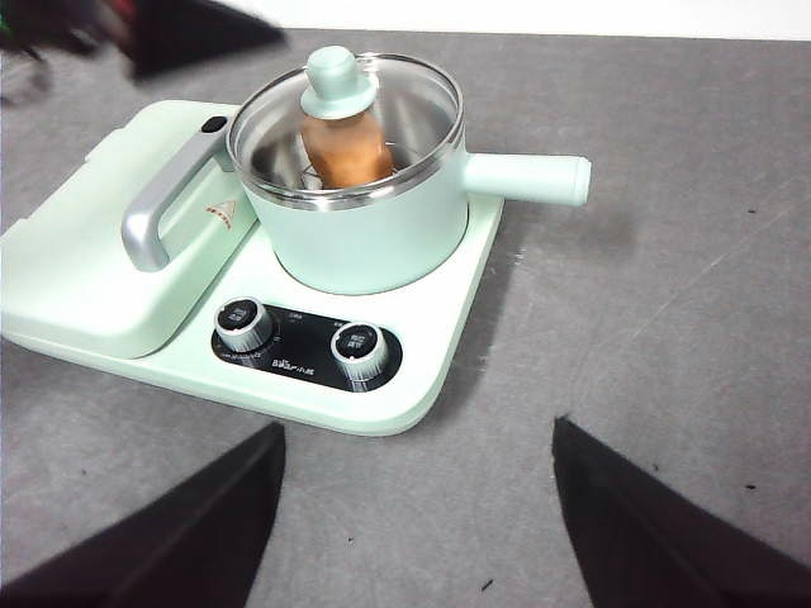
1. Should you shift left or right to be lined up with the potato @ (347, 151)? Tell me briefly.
Left, I think.
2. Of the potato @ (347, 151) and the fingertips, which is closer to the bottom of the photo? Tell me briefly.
The fingertips are nearer the bottom of the photo than the potato @ (347, 151).
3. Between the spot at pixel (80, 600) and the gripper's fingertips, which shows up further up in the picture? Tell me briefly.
In the picture, the gripper's fingertips appear further up.
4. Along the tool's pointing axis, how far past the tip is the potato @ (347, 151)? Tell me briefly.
Roughly 28.2 cm ahead of the tips.
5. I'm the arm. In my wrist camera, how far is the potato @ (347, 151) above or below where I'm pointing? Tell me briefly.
Just 2.9 cm up.
